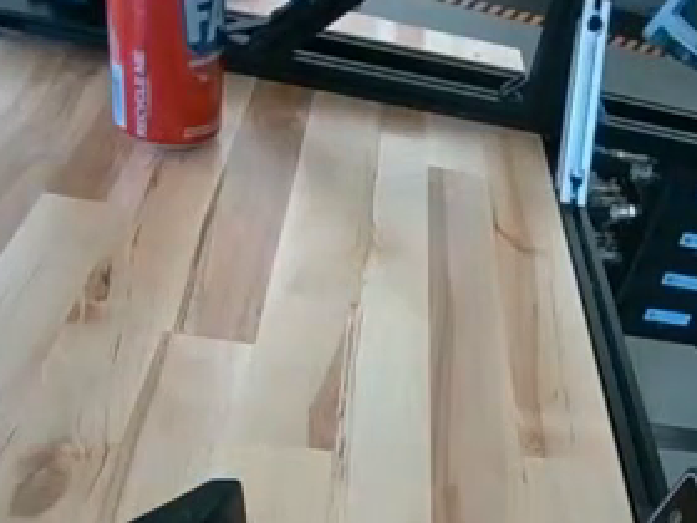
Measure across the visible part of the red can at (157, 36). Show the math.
True size ≈ 6.6 cm
Edges: (108, 36), (225, 36)
Size in the image = 225 - 108 = 117 px
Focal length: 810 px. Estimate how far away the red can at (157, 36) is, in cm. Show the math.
Distance from the camera = focal length × true size / size in the image = 810 × 6.6 / 117 = 45.7 cm
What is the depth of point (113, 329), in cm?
38.7
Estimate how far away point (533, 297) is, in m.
0.491
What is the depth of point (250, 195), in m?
0.499
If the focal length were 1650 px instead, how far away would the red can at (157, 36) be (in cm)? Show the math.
Distance from the camera = focal length × true size / size in the image = 1650 × 6.6 / 117 = 93.1 cm
